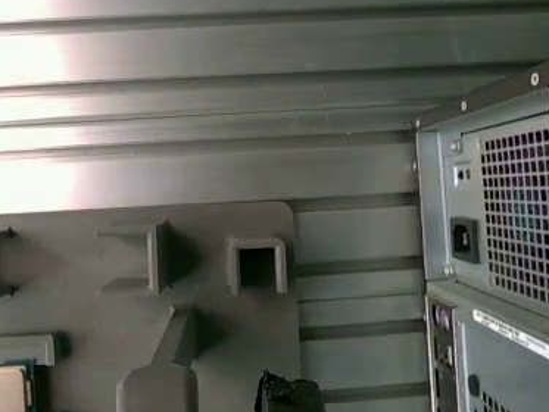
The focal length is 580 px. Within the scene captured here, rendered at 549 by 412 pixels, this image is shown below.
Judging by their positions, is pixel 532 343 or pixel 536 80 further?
pixel 532 343

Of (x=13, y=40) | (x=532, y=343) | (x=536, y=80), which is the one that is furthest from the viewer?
(x=13, y=40)

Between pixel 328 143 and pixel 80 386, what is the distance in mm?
211

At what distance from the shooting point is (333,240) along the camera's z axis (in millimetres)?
366

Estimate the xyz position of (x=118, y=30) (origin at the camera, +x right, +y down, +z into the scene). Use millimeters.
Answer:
(-97, -109, 353)

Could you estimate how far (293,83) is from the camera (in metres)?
0.36

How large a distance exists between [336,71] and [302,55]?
24mm

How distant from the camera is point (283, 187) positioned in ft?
1.19

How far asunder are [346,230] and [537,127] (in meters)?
0.15

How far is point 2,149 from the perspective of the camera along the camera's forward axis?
34.9cm

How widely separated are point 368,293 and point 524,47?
18.7 cm

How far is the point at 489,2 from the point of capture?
37.0 cm

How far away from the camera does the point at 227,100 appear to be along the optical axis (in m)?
0.36

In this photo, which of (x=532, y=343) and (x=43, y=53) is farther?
(x=43, y=53)

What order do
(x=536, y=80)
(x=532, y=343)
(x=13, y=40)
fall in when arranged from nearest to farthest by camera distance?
(x=536, y=80)
(x=532, y=343)
(x=13, y=40)

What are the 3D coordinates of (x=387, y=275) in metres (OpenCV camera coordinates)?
(0.070, 0.043, 0.368)

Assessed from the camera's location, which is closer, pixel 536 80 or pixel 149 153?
pixel 536 80

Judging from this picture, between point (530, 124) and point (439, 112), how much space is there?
0.236 feet

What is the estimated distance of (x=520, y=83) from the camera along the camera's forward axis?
22.7 cm

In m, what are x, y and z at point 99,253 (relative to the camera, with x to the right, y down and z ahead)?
(-0.105, 0.029, 0.349)

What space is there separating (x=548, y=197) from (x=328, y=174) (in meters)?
0.15

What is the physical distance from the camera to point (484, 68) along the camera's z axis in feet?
1.22

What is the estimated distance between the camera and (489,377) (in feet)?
0.92
